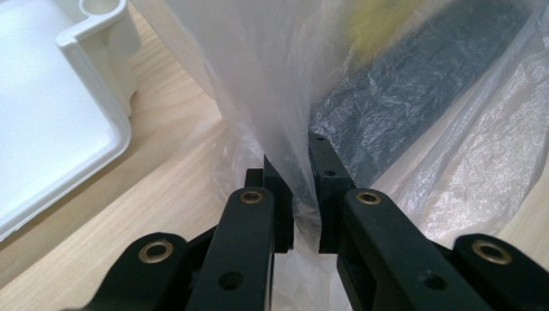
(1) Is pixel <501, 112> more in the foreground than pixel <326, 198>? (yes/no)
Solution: No
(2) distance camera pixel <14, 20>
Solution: Close to 21.1cm.
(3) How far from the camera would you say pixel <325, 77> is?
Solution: 19.4cm, roughly.
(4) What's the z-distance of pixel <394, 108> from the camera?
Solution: 19.3cm, roughly.
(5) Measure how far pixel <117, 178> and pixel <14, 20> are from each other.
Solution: Roughly 15.7cm.
